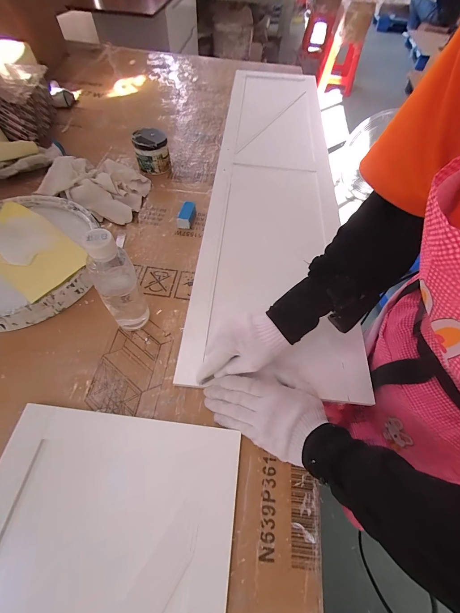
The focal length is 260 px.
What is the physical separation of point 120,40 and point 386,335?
1.626 metres

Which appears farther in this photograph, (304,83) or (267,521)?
(304,83)

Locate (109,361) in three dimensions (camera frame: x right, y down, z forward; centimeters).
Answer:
(-18.5, 8.5, 39.8)

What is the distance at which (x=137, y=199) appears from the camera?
0.581 meters

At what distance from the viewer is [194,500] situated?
0.354 meters

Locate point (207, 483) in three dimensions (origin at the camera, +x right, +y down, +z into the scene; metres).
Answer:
(-0.032, 0.254, 0.371)

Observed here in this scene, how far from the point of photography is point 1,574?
27.4 centimetres

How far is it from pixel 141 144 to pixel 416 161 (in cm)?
55.9

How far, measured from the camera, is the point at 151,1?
1467 millimetres

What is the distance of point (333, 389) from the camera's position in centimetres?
38.7

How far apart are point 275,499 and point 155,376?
229mm

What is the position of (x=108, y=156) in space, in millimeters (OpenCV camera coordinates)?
(-320, -396, 682)

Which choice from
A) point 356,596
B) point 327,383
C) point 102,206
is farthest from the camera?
point 356,596

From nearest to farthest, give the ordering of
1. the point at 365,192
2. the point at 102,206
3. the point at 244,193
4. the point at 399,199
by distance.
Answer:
the point at 399,199
the point at 102,206
the point at 244,193
the point at 365,192

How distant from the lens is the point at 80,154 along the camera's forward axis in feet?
2.461

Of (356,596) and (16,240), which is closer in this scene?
(16,240)

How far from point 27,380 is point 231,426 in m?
0.302

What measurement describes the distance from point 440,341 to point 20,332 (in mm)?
534

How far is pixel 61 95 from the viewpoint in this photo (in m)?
0.752

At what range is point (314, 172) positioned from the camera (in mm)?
659

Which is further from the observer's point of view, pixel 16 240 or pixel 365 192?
pixel 365 192

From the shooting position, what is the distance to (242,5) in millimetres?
1804

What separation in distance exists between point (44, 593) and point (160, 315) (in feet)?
1.139
